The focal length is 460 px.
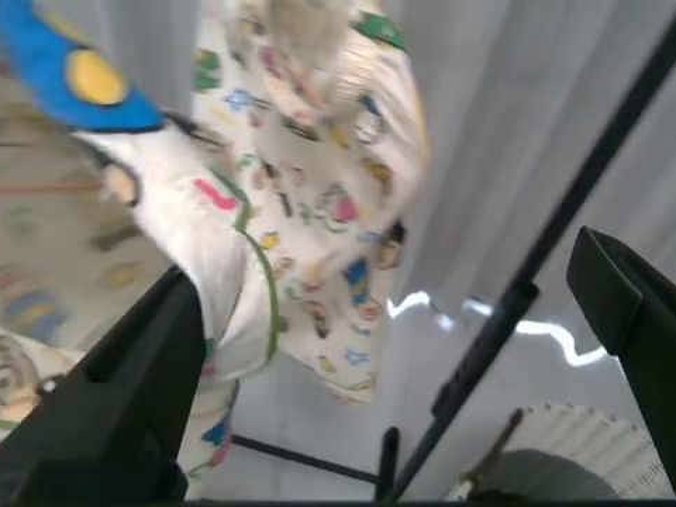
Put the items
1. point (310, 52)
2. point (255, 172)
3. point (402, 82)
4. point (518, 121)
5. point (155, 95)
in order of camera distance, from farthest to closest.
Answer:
point (155, 95) > point (518, 121) > point (255, 172) > point (310, 52) > point (402, 82)

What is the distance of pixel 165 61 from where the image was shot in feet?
3.783

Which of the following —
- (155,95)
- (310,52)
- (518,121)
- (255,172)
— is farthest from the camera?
(155,95)

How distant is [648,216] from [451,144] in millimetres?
527

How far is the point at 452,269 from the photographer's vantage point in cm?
129.5

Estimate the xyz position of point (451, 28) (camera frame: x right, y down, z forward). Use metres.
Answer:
(0.226, -0.448, 0.890)

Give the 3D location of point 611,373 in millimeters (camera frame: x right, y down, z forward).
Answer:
(845, 372, 1343)

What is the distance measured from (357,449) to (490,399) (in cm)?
40.4

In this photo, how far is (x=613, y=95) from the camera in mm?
901

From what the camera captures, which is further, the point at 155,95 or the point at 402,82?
the point at 155,95

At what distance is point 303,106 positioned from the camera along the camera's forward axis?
0.339 metres

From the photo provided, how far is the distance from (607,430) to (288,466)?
66.9 cm

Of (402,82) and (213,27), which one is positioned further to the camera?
(213,27)

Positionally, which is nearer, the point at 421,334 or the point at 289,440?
the point at 289,440

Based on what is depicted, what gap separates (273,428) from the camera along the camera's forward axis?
1097 millimetres

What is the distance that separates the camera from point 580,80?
35.05 inches

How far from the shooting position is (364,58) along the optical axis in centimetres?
26.5

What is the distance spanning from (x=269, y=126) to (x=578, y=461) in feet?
2.603

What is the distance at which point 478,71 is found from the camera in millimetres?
924

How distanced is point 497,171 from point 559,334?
0.664 m

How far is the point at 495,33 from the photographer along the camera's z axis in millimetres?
866

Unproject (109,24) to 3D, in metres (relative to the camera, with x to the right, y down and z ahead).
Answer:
(-0.545, -0.546, 1.110)

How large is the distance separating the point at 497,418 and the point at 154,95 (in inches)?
49.32
